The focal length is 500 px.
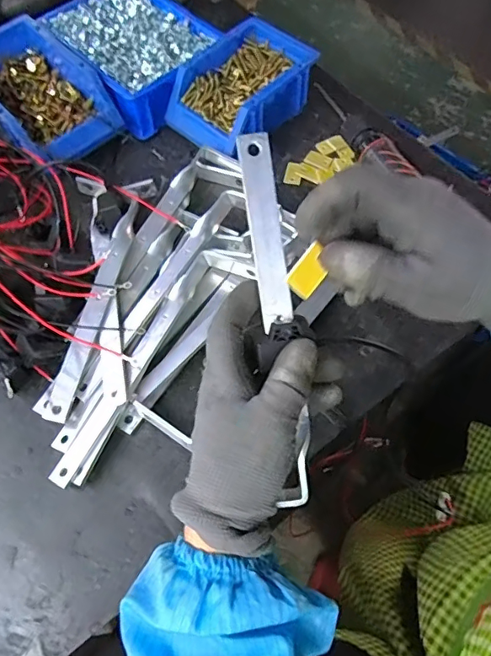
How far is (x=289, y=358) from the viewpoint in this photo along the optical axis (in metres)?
0.302

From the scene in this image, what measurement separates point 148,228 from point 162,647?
0.376m

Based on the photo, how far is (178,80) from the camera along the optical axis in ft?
1.849

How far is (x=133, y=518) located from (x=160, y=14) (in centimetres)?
58.0

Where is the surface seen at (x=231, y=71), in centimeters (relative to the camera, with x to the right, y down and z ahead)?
(-1.7, -29.8, 58.0)

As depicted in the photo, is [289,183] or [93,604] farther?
[289,183]

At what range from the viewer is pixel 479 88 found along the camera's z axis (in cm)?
170.6

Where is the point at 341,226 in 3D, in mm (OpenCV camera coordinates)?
(56, -59, 290)

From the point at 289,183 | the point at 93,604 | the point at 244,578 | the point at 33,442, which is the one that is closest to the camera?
the point at 244,578

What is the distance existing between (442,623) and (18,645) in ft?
1.111

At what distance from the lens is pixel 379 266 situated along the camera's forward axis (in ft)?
0.879

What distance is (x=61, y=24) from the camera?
1.965 ft

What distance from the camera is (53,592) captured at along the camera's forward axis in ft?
1.247

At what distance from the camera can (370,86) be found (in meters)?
1.729

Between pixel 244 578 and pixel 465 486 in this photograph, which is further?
pixel 465 486

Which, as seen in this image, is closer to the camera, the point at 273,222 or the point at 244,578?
the point at 244,578

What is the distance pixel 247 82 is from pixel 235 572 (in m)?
0.518

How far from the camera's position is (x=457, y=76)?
1735 millimetres

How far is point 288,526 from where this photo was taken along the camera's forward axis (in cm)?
108.1

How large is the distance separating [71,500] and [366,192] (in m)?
0.335

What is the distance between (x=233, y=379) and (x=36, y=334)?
0.232 meters

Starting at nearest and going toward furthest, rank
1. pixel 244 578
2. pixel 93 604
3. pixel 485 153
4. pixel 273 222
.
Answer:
pixel 244 578 < pixel 273 222 < pixel 93 604 < pixel 485 153

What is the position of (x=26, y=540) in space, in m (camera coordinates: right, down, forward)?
(-0.177, 0.171, 0.398)
